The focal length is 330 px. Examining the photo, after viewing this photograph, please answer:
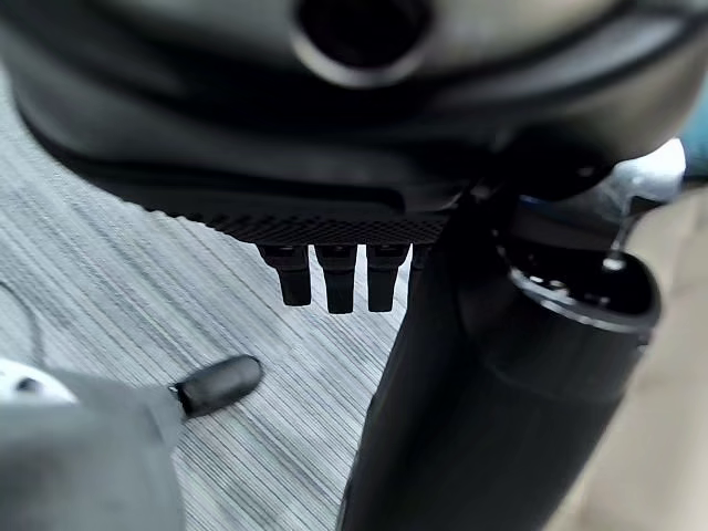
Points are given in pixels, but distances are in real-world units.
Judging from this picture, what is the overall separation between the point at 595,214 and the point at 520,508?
68 mm

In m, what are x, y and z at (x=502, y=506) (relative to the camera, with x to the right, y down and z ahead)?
(0.031, 0.053, 0.078)

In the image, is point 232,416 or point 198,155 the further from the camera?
point 232,416

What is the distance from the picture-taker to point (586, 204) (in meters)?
0.063

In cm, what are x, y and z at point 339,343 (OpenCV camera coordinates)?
(-5.7, 12.0, 61.5)

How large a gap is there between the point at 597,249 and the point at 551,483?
0.173ft

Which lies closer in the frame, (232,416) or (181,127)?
(181,127)

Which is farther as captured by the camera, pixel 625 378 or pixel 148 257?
pixel 148 257

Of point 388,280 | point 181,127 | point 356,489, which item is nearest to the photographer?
point 181,127

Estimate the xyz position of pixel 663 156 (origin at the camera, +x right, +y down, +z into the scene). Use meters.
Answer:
(0.054, -0.022, 0.061)

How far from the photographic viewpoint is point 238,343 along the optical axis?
595 millimetres

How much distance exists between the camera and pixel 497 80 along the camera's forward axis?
5.1 cm

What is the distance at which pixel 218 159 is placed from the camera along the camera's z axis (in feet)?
0.205

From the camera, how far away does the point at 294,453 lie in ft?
1.887

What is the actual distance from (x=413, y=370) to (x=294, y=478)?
0.595 metres

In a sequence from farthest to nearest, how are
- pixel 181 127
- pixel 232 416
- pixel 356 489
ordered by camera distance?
pixel 232 416 > pixel 356 489 > pixel 181 127

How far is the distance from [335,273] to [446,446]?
0.301 ft

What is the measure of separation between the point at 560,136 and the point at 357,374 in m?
0.585

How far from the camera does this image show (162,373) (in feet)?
1.874

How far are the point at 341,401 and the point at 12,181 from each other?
2.364 ft

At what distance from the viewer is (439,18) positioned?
46mm

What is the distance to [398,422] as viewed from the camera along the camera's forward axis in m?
0.081

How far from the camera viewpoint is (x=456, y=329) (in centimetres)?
7.2
